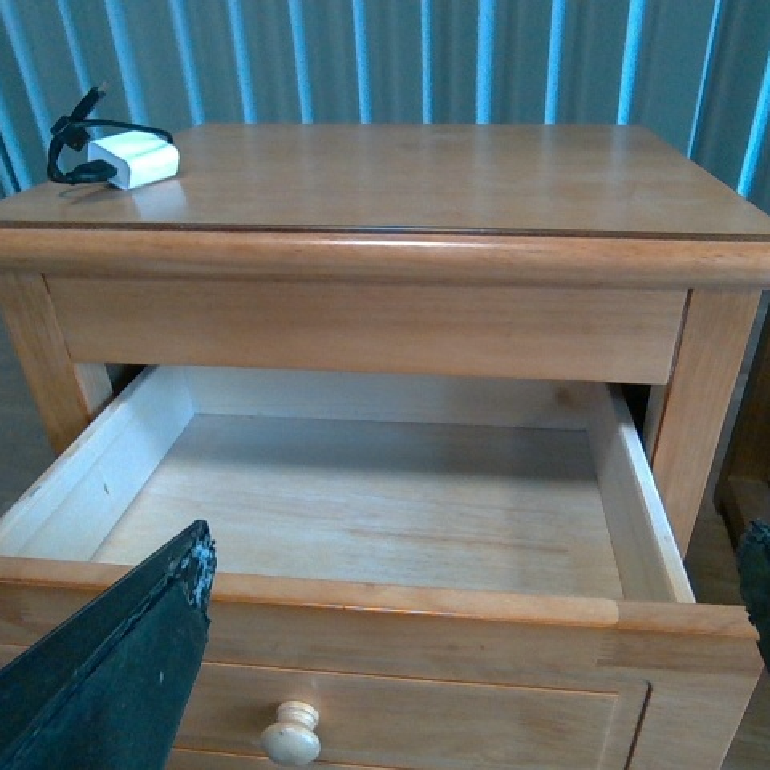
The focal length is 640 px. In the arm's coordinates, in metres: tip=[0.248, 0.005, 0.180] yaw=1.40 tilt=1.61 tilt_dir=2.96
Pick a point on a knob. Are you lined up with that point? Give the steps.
Knob: pixel (289, 735)
Going straight down, the gripper lands: below the picture
Error right in the picture ≈ -0.064 m
Error up in the picture ≈ 0.087 m
Picture right, in the arm's axes = (cos(yaw), sin(yaw)) = (cos(1.40), sin(1.40)) = (0.170, 0.985)
Picture up, in the arm's axes = (-sin(yaw), cos(yaw)) = (-0.985, 0.170)
Move = error right × picture right + error up × picture up = -0.064 × (0.170, 0.985) + 0.087 × (-0.985, 0.170) = (-0.097, -0.048) m
New position = tip + move = (0.248, 0.005) + (-0.097, -0.048) = (0.151, -0.043) m
Distance to move = √((-0.097)² + (-0.048)²) = 0.108 m
Lined up (within 0.02 m)? 0.108 ≥ 0.02, so no
